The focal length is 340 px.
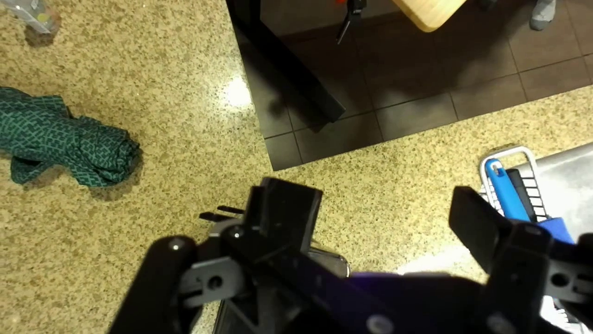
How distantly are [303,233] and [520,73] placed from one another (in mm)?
1754

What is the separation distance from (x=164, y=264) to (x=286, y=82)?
4.321 ft

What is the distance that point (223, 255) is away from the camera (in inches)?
4.38

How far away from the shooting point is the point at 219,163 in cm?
45.4

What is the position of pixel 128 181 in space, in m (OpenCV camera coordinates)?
(-0.218, 0.018, 0.436)

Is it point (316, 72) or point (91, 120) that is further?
point (316, 72)

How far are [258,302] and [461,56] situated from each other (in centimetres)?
166.7

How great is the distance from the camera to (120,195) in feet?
1.422

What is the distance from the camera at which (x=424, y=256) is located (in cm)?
48.5

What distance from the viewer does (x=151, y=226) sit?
17.17 inches

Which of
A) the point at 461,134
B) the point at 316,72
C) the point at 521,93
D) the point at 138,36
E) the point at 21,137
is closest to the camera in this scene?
the point at 21,137

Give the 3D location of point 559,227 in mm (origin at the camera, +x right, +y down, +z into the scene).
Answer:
(379, 86, 492)

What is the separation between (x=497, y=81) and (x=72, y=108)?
162.4 cm

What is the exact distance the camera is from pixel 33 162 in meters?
0.409

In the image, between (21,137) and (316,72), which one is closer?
(21,137)

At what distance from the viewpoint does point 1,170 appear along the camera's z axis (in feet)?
1.365

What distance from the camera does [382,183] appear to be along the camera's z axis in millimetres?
484

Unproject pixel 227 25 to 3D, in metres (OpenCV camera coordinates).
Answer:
(-0.099, -0.196, 0.470)

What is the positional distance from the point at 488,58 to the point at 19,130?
5.543 feet

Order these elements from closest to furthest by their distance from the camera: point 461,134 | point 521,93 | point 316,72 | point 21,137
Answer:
point 21,137, point 461,134, point 316,72, point 521,93

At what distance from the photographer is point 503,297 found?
0.078 meters

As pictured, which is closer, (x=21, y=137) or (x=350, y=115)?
(x=21, y=137)

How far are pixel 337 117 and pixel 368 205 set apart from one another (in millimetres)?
869
